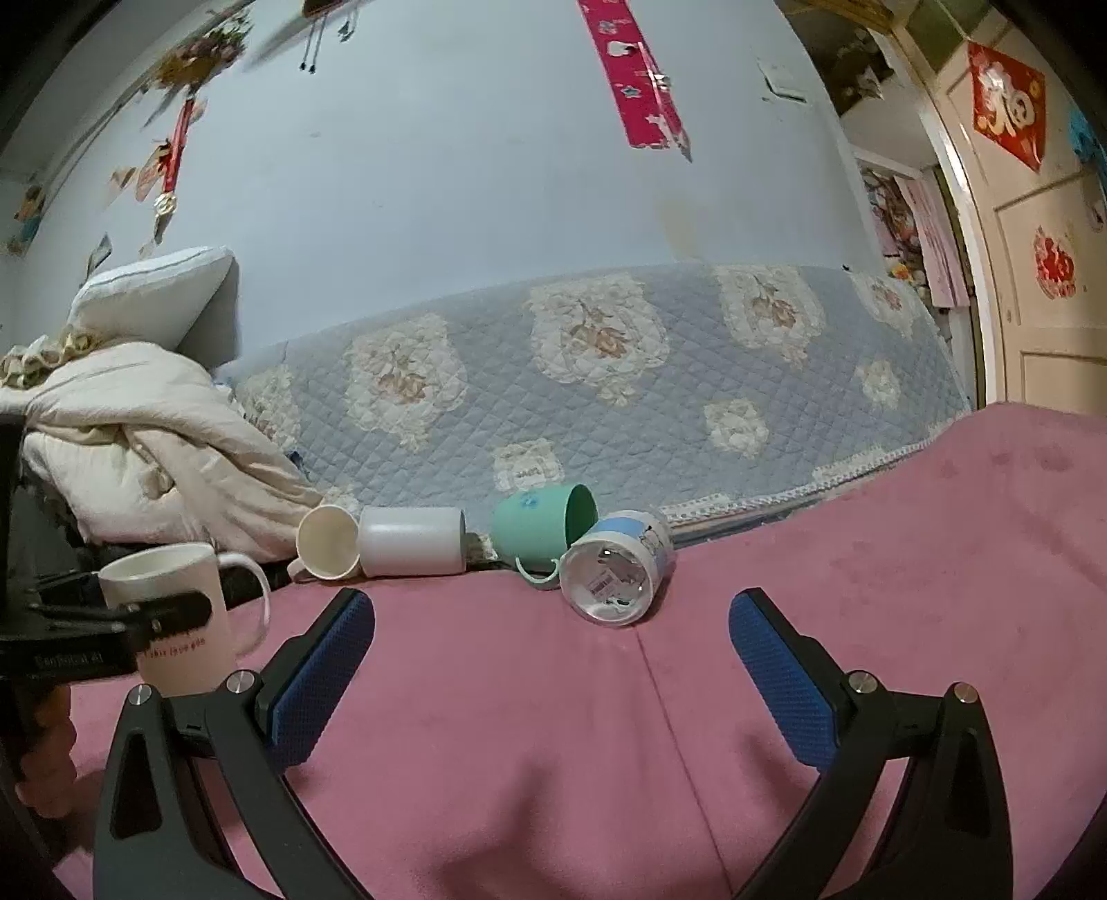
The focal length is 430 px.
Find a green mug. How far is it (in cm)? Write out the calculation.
Pixel: (540, 523)
Endpoints: (515, 564), (564, 484)
Span in pixels = sqrt((564 - 515)^2 + (564 - 484)^2) = 94 px
True span ≈ 9.2 cm
Distance from the camera = focal length * true span / span in pixels = 430 * 9.2 / 94 = 42.1 cm
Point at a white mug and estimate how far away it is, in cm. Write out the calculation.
Pixel: (398, 538)
Endpoints: (411, 507), (411, 575)
Span in pixels = 575 - 507 = 68 px
True span ≈ 7.2 cm
Distance from the camera = focal length * true span / span in pixels = 430 * 7.2 / 68 = 45.5 cm
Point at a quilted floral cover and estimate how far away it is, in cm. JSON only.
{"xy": [697, 392], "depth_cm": 56.1}
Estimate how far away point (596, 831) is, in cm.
13.5
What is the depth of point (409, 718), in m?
0.21
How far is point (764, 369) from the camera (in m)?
0.56
